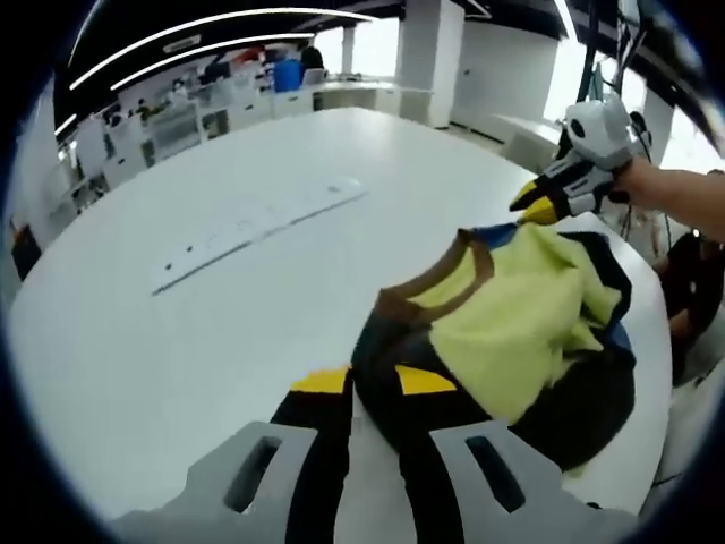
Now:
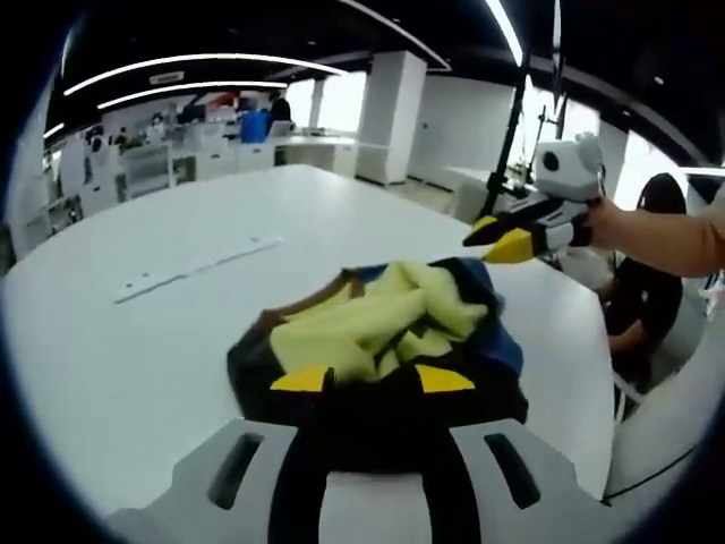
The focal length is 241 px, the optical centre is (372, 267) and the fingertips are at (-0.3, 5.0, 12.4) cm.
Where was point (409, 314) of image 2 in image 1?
[577, 303]
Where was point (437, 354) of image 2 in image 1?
[600, 349]
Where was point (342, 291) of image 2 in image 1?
[465, 261]
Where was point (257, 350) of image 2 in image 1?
[409, 349]
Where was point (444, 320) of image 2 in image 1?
[593, 306]
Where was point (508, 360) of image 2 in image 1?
[630, 349]
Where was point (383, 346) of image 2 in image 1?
[558, 342]
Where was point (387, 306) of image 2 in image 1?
[552, 293]
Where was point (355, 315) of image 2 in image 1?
[521, 305]
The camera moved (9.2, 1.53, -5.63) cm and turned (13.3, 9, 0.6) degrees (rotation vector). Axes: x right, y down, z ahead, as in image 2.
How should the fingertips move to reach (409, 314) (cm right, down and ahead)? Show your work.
In image 1: (577, 303)
Lens distortion: too large to triangulate
Estimated depth ~ 18.8 cm
Right of the camera = (x - centre x) * depth / focal length = (409 - 372) * 18.8 / 241 = 2.9 cm
Down from the camera = (y - centre y) * depth / focal length = (314 - 267) * 18.8 / 241 = 3.7 cm
Offset = (right, down, depth) - fingertips = (2.9, 3.7, 18.8) - (-0.3, 5.0, 12.4) = (3.2, -1.3, 6.4) cm
Would the fingertips close on that exact spot? no
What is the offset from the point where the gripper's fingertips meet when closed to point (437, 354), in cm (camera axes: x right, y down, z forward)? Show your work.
In image 1: (600, 349)
Lens distortion: too large to triangulate
Estimated depth ~ 17.3 cm
Right of the camera ~ 5.1 cm
Down from the camera ~ 6.7 cm
Offset = (right, down, depth) - fingertips = (5.1, 6.7, 17.3) - (-0.3, 5.0, 12.4) = (5.4, 1.7, 4.9) cm
Would the fingertips close on that exact spot? no
